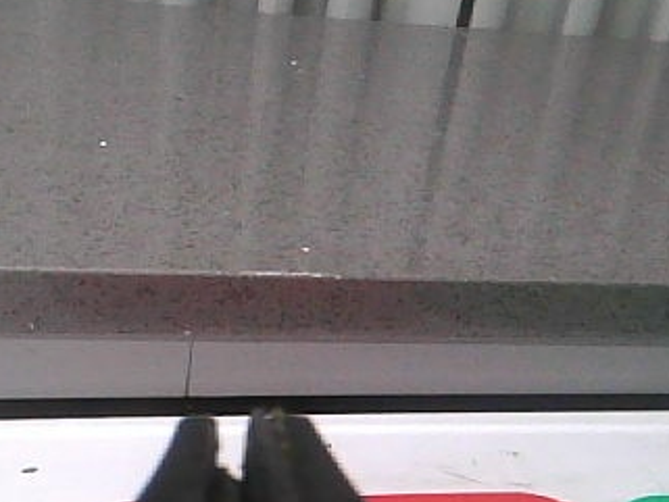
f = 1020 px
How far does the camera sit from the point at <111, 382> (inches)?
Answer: roughly 22.7 inches
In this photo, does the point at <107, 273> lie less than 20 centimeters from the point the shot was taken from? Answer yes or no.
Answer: no
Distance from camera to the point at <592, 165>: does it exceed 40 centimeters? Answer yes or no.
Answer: yes
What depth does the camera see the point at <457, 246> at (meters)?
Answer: roughly 0.632 meters
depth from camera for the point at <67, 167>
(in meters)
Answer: roughly 0.653 meters
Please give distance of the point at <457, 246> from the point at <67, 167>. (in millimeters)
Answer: roughly 254 millimeters
